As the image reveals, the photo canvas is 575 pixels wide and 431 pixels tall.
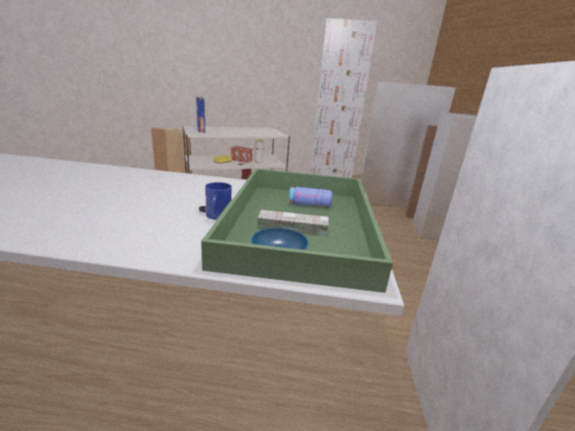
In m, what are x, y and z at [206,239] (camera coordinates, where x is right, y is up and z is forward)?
(-0.173, -0.051, 0.662)

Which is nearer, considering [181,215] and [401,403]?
[181,215]

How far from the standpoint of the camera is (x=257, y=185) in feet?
3.992

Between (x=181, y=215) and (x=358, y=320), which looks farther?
(x=358, y=320)

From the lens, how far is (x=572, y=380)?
4.851 ft

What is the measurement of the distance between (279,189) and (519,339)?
856 mm

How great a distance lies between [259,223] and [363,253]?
295 mm

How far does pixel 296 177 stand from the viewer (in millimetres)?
1188

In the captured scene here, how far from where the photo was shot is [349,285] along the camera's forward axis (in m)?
0.661

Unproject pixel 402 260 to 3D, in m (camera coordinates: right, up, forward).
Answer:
(0.885, -0.348, 2.384)

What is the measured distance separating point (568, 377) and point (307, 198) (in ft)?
2.471

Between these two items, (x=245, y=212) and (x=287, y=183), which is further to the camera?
(x=287, y=183)

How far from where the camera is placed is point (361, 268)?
2.104ft

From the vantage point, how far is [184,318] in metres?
1.660

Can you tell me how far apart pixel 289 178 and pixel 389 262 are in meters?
0.642

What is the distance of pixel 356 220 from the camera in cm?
99.4

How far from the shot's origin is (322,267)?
65.0 cm
